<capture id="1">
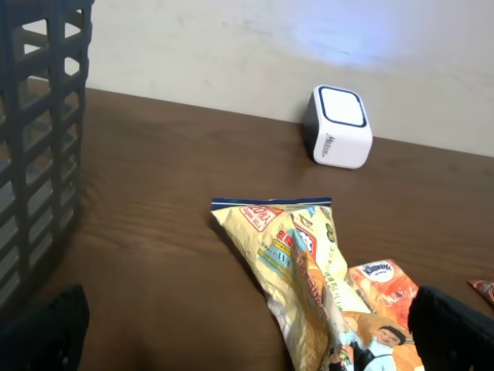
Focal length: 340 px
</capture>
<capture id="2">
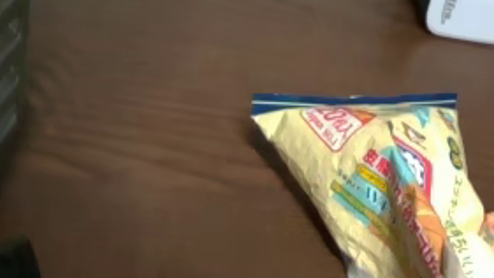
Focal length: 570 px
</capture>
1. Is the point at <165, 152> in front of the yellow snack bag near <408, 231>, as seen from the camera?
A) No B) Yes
A)
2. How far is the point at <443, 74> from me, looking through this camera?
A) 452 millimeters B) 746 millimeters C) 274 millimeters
A)
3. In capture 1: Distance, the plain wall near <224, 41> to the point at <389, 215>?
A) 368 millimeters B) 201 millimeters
A)
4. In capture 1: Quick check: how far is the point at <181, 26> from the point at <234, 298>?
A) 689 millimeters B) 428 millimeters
B)
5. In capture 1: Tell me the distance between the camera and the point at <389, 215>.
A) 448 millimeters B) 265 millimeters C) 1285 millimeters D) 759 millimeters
A)
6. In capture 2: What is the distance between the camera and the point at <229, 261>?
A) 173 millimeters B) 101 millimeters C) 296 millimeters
C)
